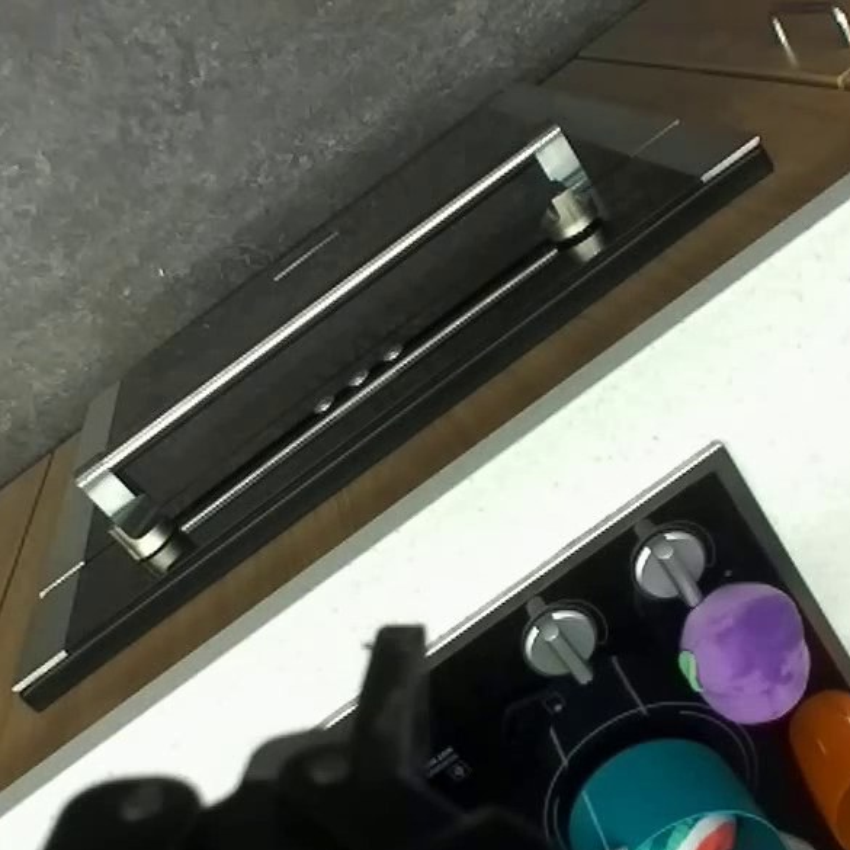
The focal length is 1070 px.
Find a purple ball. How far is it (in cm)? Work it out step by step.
Pixel: (741, 634)
Edges: (735, 584), (755, 722)
Size in pixels = √((755 − 735)² + (722 − 584)²) = 139 px
Physical size ≈ 7.3 cm
Depth = focal length × physical size ÷ size in pixels = 1070 × 7.3 ÷ 139 = 56.2 cm
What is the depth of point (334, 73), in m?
1.222
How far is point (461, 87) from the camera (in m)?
1.264
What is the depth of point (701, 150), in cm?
63.0
